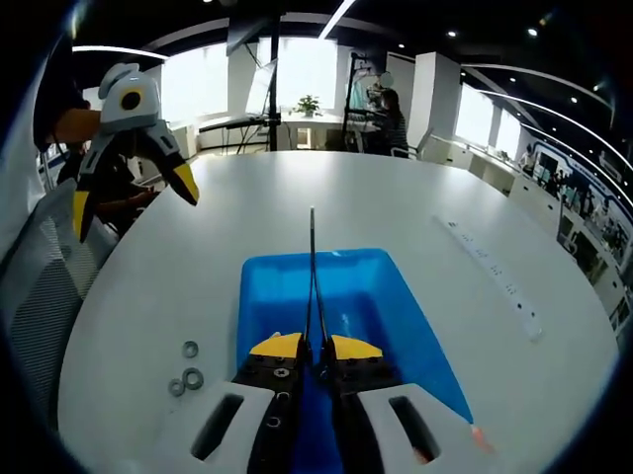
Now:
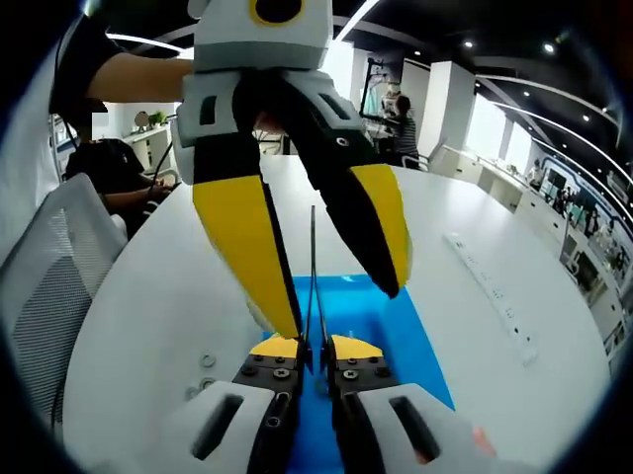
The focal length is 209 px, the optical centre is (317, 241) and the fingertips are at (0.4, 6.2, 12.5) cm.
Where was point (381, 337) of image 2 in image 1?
[375, 319]
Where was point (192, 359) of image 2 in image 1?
[177, 350]
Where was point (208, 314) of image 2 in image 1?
[194, 304]
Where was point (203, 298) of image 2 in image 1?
[190, 289]
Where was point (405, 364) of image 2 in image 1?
[402, 347]
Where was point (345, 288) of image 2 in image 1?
[334, 266]
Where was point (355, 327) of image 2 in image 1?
[347, 309]
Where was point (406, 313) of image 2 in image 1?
[398, 291]
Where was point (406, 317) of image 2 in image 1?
[399, 295]
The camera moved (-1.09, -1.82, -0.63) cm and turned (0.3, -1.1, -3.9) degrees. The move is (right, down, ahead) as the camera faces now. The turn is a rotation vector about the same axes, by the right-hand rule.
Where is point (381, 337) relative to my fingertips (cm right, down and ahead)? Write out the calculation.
Same point in image 1: (375, 319)
Lens distortion: too large to triangulate
Depth ≈ 18.3 cm
Right of the camera ≈ 6.2 cm
Down from the camera ≈ 9.4 cm
Offset = (right, down, depth) − fingertips = (6.2, 9.4, 18.3) − (0.4, 6.2, 12.5) = (5.8, 3.2, 5.8) cm
Between the fingers? no
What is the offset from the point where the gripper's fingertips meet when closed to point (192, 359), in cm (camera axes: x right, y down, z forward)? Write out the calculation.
Same point in image 1: (177, 350)
Lens distortion: too large to triangulate
Depth ≈ 14.1 cm
Right of the camera ≈ -11.3 cm
Down from the camera ≈ 10.6 cm
Offset = (right, down, depth) − fingertips = (-11.3, 10.6, 14.1) − (0.4, 6.2, 12.5) = (-11.7, 4.4, 1.6) cm
Between the fingers? no
